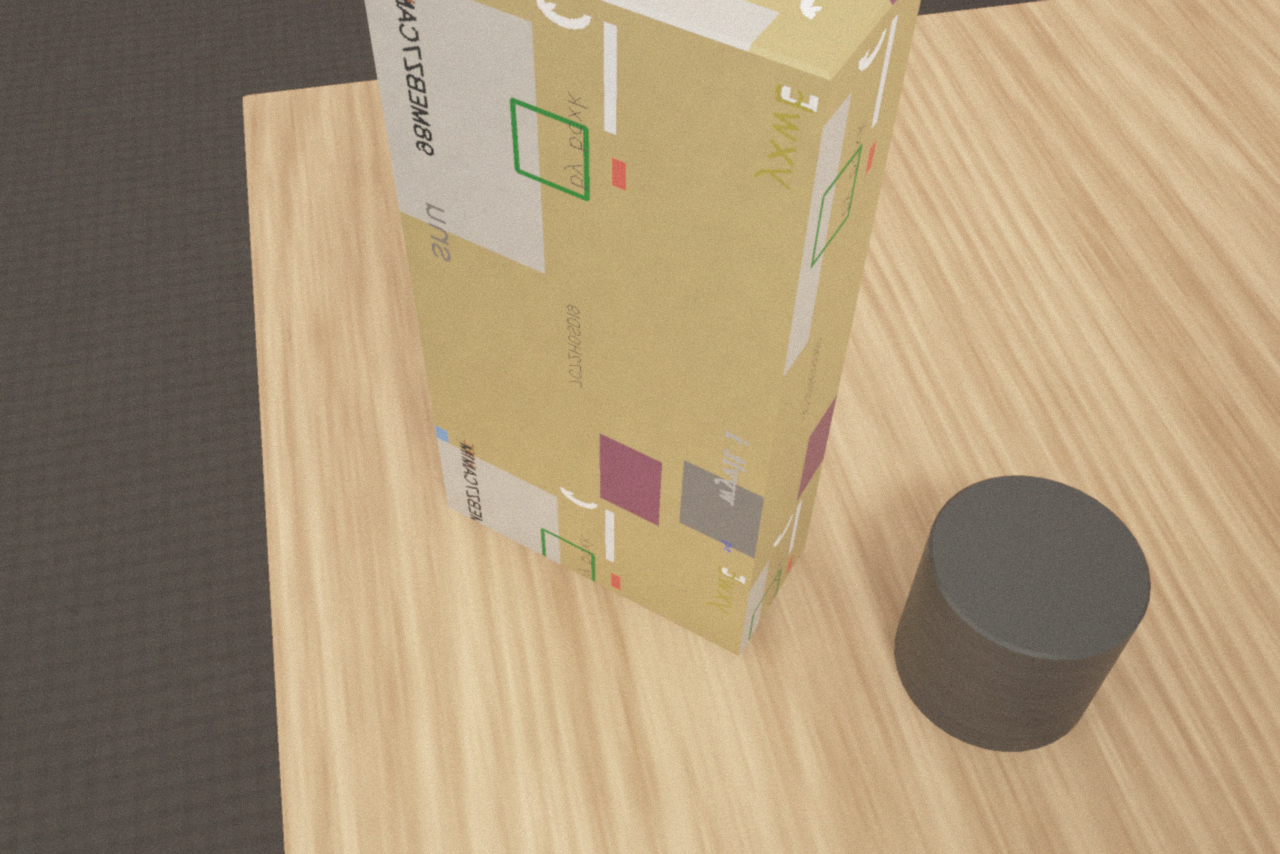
1. Not the length, the width: how wide is the cylinder near (1018, 611)?
Roughly 45 mm
